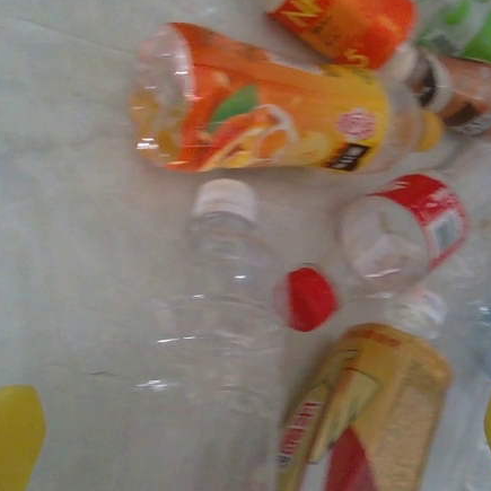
1. Scrolling through this picture from its upper end, which of the red-and-gold bottle at column 368, row 420 or the orange-labelled bottle at column 266, row 115 do you come across first?
[A] the red-and-gold bottle [B] the orange-labelled bottle
[B] the orange-labelled bottle
2. To move the red-and-gold bottle at column 368, row 420 away from the middle of the image, do I slide it left or right?
[A] right [B] left
[A] right
3. Someone meant to say 'the left one' of the red-and-gold bottle at column 368, row 420 and the orange-labelled bottle at column 266, row 115, as the camera sees them, but said 'the right one' by mistake. Which did they intend, the red-and-gold bottle at column 368, row 420 or the orange-labelled bottle at column 266, row 115?
[A] the orange-labelled bottle [B] the red-and-gold bottle
[A] the orange-labelled bottle
